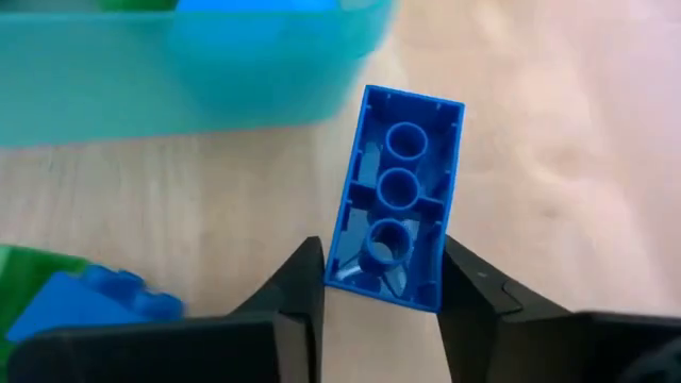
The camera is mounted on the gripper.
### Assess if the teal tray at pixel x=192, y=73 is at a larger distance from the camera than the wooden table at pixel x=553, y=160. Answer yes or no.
no

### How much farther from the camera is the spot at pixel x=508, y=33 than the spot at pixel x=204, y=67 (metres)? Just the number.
0.076

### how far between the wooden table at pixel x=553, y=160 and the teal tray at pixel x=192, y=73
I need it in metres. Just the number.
0.153

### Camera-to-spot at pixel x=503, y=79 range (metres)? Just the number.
0.169

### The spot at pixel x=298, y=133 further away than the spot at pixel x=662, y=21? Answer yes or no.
no

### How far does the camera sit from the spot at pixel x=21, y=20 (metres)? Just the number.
0.078

